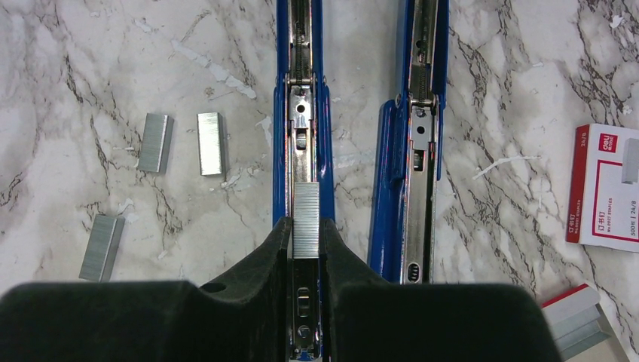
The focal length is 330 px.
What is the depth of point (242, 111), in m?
0.191
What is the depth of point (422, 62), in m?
0.169
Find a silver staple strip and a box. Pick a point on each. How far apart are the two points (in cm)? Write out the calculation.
Silver staple strip: at (307, 188), depth ≈ 14.8 cm
Box: at (604, 190), depth ≈ 18.0 cm
Difference in the image plane ≈ 16.4 cm
Depth difference = 18.0 − 14.8 = 3.2 cm
Straight-line distance = √(difference in the image plane² + depth difference²) = √(16.4² + 3.2²) = 16.7 cm
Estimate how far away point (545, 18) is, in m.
0.198
